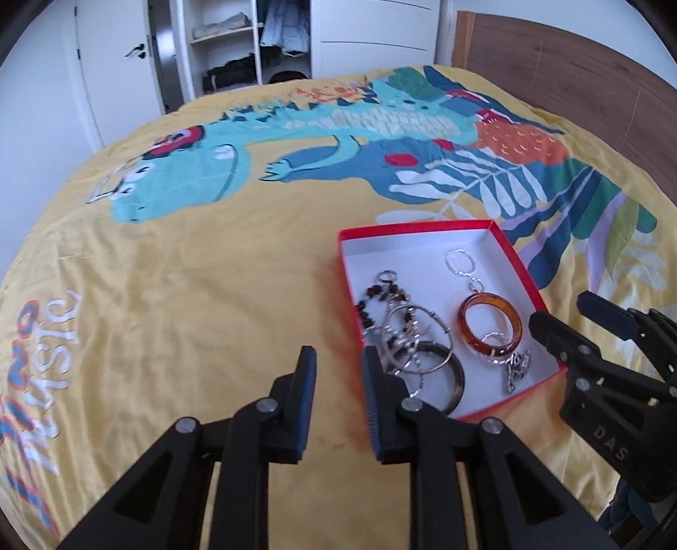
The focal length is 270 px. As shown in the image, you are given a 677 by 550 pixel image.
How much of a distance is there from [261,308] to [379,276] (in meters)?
0.128

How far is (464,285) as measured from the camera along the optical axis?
28.4 centimetres

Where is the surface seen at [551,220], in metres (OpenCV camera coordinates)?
(0.361, -0.097, 0.346)

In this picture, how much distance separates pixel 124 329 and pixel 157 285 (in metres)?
0.072

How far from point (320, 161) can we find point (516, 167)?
408mm

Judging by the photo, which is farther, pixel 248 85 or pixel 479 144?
pixel 248 85

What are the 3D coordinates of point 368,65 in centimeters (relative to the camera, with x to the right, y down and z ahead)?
(16.7, -117.3, 116.4)

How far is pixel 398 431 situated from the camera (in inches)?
2.69

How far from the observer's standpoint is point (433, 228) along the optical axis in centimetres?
29.9

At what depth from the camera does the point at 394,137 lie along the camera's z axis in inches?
20.28

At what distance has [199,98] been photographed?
32.18 inches

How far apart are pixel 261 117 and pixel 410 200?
526 millimetres

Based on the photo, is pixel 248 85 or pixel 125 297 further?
pixel 248 85

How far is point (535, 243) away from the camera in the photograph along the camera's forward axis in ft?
1.070

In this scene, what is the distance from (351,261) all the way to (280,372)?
0.143 m

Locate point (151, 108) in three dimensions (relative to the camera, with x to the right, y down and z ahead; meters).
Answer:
(-1.206, -1.091, 1.179)

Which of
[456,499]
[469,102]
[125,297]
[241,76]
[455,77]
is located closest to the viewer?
[456,499]

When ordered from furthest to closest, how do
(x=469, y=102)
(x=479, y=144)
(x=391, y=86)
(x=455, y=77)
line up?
(x=391, y=86), (x=455, y=77), (x=469, y=102), (x=479, y=144)

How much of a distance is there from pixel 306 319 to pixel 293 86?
102.6cm

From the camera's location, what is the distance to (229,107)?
708 mm

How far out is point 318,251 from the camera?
31.1cm

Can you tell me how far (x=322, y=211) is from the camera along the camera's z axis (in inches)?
13.93

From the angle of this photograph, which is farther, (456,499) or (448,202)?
(448,202)
